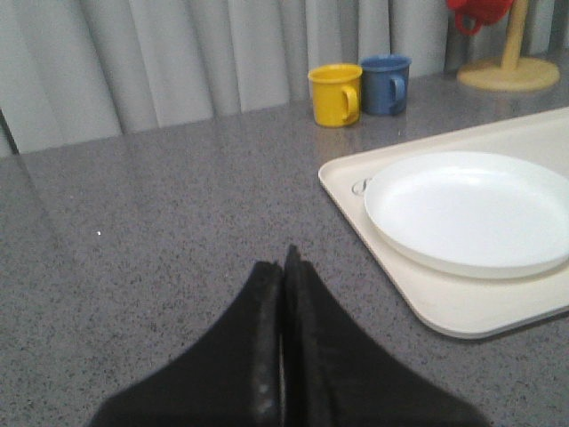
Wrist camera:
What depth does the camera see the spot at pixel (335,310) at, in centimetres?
8.8
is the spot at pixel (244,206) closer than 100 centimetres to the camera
yep
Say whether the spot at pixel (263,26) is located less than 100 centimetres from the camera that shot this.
yep
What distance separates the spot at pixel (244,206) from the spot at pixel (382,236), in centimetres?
16.1
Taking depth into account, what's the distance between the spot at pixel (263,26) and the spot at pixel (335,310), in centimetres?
65.4
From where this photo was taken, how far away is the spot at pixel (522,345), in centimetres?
28.3
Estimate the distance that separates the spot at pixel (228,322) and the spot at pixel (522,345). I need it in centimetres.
26.8
